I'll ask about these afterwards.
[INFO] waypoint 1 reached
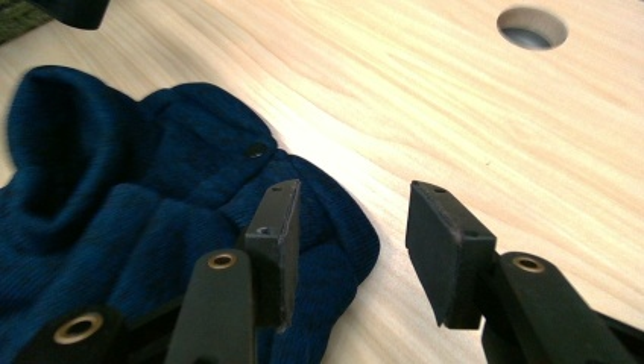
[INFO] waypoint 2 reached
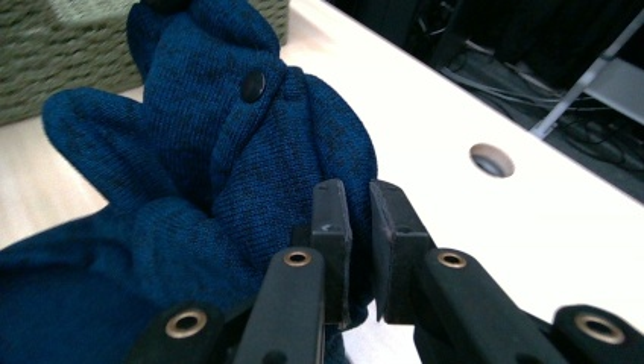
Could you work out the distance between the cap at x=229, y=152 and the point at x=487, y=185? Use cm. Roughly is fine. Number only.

29

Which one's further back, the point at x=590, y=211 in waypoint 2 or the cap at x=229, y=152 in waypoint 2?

point at x=590, y=211 in waypoint 2

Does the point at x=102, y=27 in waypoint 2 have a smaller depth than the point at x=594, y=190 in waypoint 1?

no

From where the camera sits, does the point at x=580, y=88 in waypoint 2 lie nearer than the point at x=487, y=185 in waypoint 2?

no

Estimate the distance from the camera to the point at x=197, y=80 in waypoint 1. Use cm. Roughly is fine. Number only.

23

